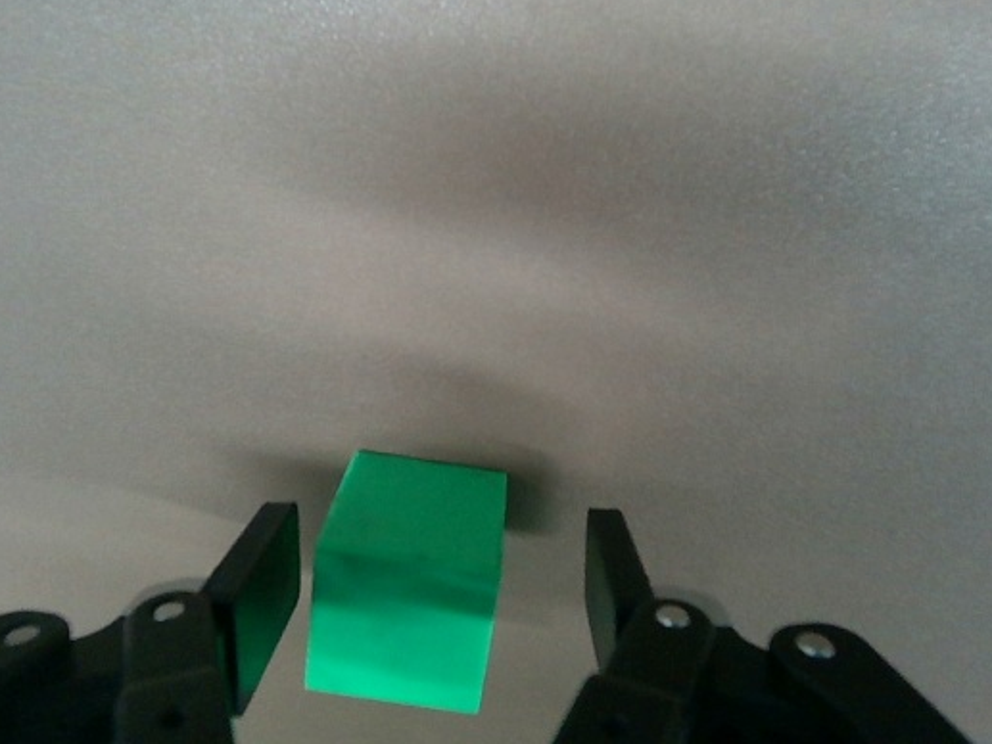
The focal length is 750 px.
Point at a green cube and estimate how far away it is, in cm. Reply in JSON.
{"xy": [409, 581], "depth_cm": 12.6}
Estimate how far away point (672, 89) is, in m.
0.129
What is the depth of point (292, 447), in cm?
15.6
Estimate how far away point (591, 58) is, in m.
0.129
